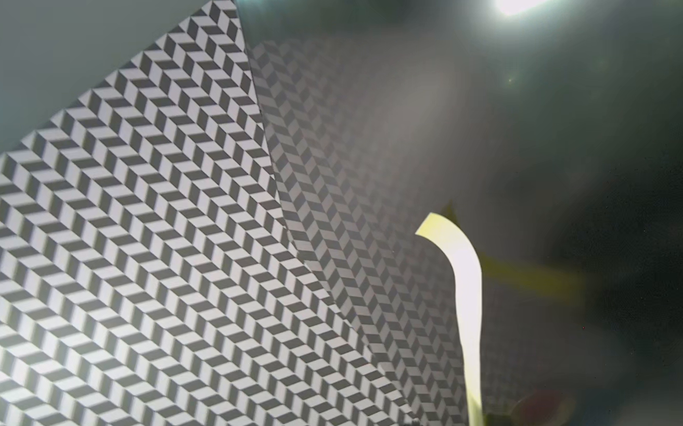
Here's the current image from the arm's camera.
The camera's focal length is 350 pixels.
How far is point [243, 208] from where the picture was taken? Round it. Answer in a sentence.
From where the picture was taken, point [243, 208] is about 0.72 metres away.

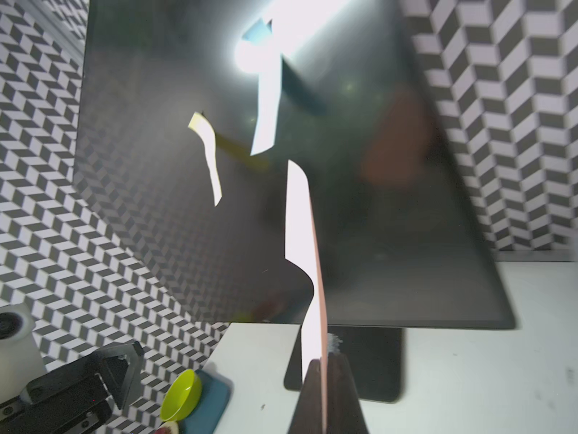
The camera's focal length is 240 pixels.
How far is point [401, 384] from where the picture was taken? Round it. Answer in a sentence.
From where the picture was taken, point [401, 384] is about 0.35 metres away.

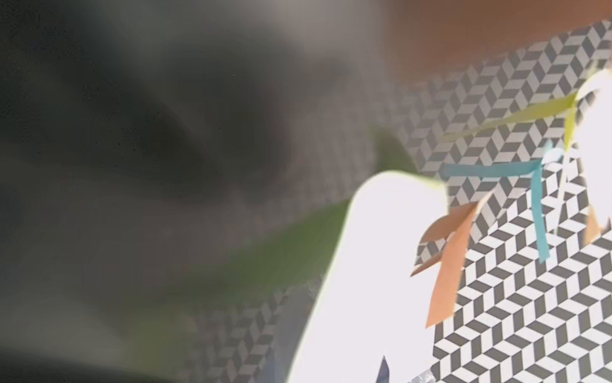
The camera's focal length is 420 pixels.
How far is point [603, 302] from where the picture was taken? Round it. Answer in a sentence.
From where the picture was taken, point [603, 302] is about 0.65 metres away.

